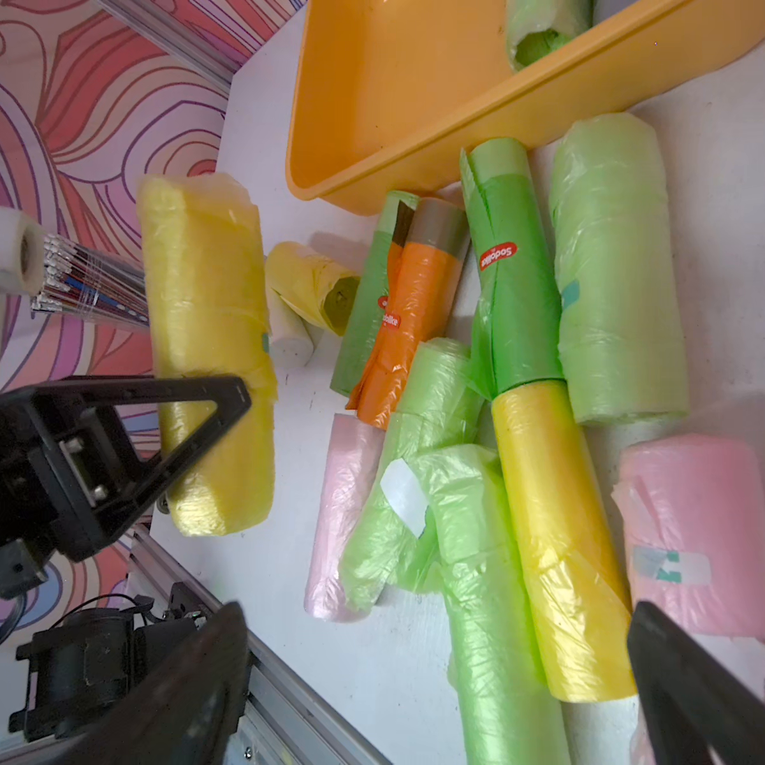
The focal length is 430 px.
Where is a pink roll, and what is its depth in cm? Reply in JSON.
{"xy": [357, 442], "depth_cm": 30.0}
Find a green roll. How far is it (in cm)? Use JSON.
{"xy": [620, 327], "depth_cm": 19.0}
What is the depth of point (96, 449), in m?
0.184
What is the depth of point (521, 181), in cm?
25.4
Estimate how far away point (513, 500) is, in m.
0.218
